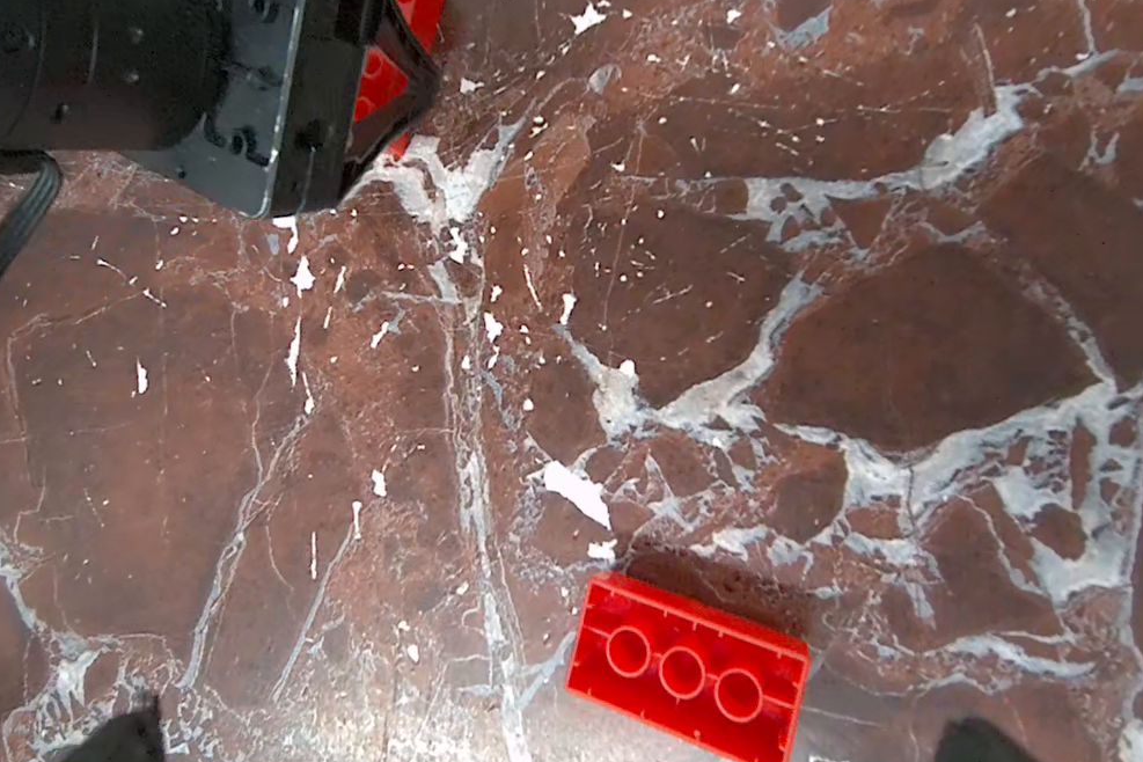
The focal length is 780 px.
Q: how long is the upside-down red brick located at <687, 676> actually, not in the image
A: 0.065 m.
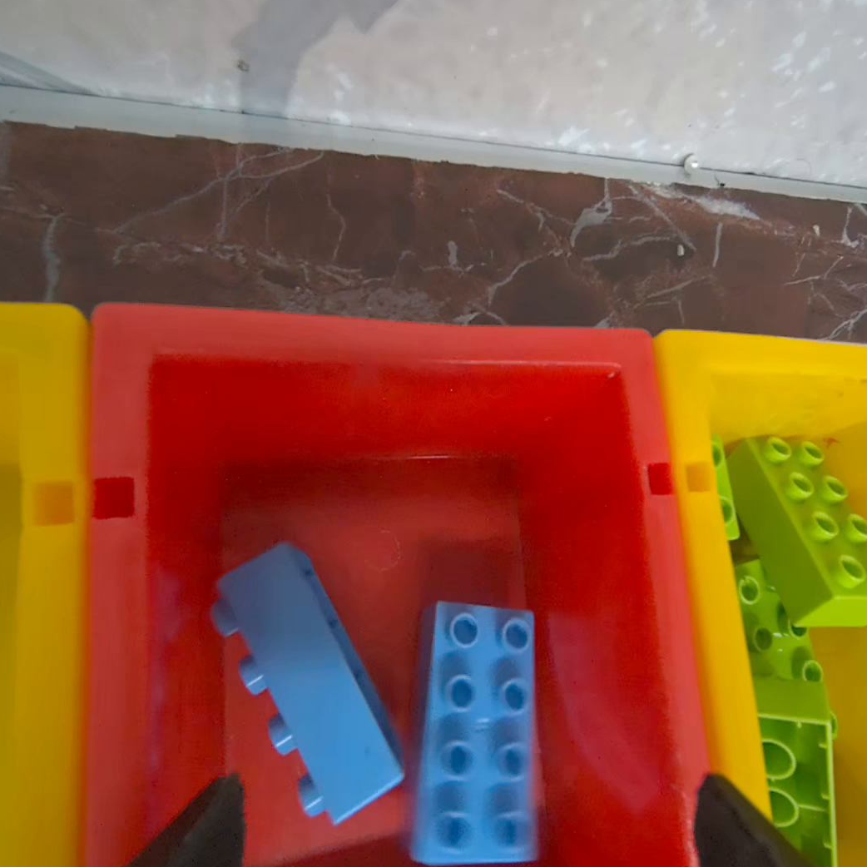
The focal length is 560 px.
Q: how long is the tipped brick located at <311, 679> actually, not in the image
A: 0.065 m.
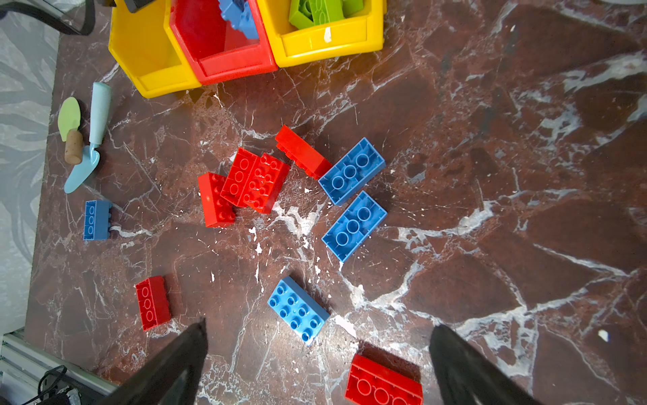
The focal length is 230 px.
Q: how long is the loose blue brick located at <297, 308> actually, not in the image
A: 0.063 m.
